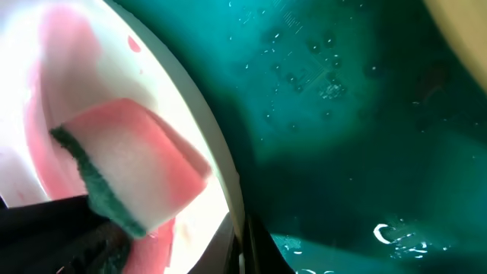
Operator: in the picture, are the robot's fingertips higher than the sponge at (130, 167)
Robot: no
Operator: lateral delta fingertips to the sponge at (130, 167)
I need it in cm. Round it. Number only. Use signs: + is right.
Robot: -4
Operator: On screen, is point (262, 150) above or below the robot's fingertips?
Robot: above
